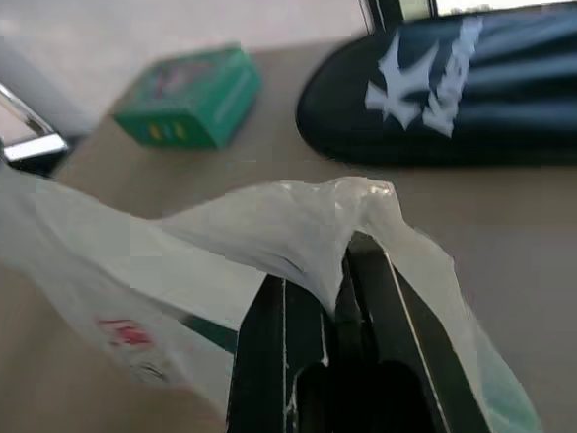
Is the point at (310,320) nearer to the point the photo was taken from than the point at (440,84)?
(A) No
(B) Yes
(B) Yes
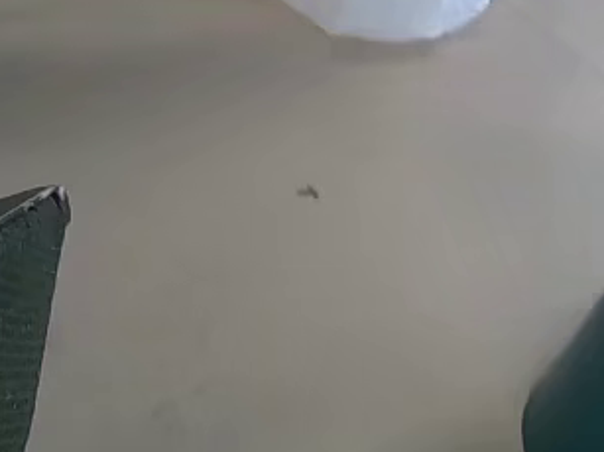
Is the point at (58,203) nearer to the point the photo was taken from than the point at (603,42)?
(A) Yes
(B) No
(A) Yes
